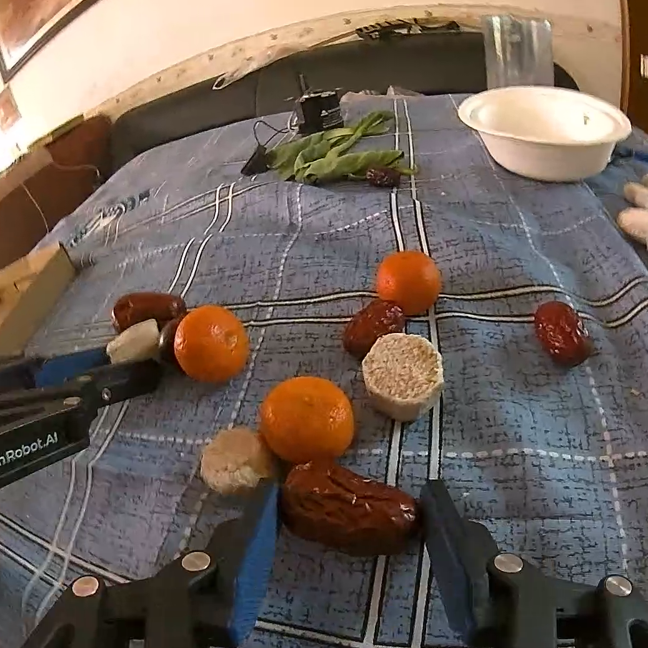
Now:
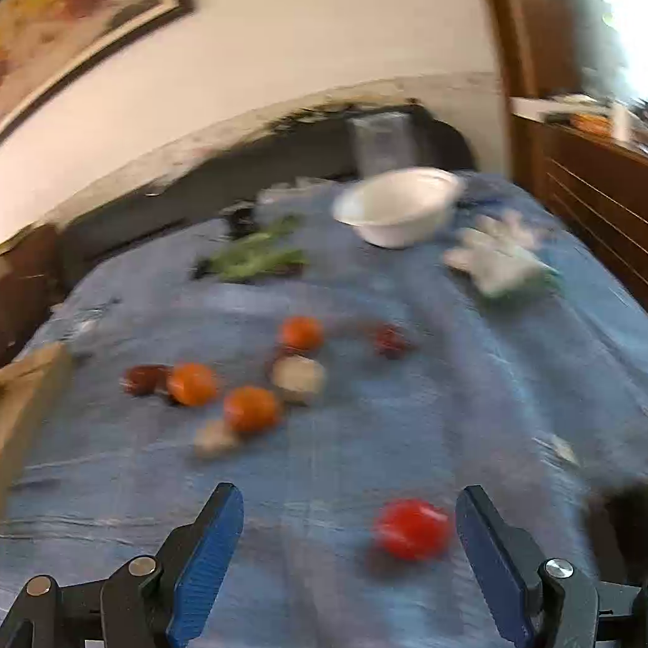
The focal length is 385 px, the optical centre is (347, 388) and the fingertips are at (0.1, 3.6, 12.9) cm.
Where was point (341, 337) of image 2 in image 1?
[470, 296]
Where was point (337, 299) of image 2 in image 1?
[459, 231]
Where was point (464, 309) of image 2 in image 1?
out of view
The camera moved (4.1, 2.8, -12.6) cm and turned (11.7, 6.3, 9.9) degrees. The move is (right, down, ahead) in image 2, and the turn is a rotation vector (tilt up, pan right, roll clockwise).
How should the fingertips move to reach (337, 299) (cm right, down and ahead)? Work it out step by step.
Match in image 1: (459, 231)
Lens distortion: too large to triangulate
Estimated depth ≈ 34.6 cm
Right of the camera = (x - centre x) · depth / focal length = (337 - 347) · 34.6 / 385 = -0.9 cm
Down from the camera = (y - centre y) · depth / focal length = (299 - 388) · 34.6 / 385 = -8.0 cm
Offset = (right, down, depth) - fingertips = (-0.9, -8.0, 34.6) - (0.1, 3.6, 12.9) = (-1.0, -11.6, 21.7) cm
Between the fingers? no
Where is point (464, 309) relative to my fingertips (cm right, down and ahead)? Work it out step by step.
Match in image 1: out of view, so can't triangulate
Estimated depth ≈ 28.6 cm
Right of the camera ≈ 9.1 cm
Down from the camera ≈ -6.1 cm
Offset = (right, down, depth) - fingertips = (9.1, -6.1, 28.6) - (0.1, 3.6, 12.9) = (9.0, -9.7, 15.7) cm
Between the fingers? no
